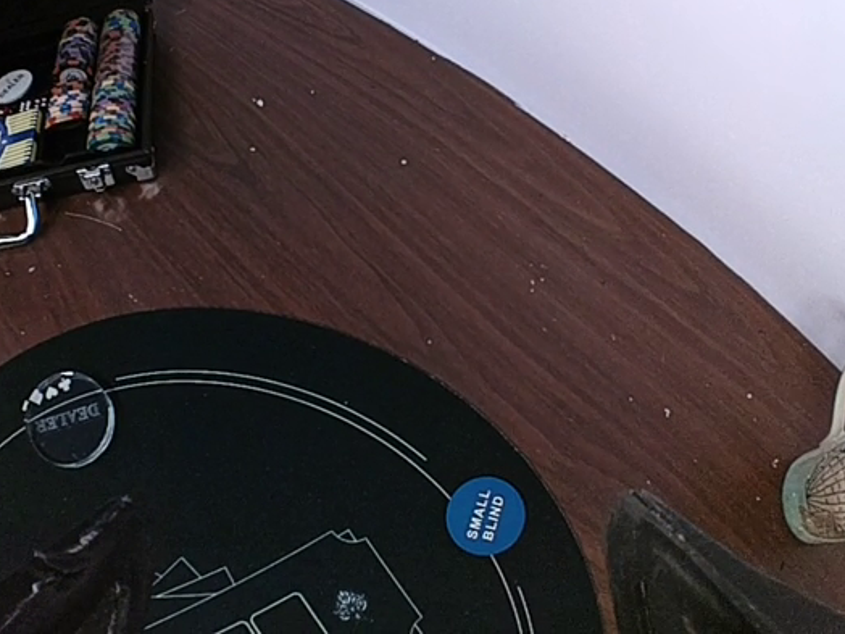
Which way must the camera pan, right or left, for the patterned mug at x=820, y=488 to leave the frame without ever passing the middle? left
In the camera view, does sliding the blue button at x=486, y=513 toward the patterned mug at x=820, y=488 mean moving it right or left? right
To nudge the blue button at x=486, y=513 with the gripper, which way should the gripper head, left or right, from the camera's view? right
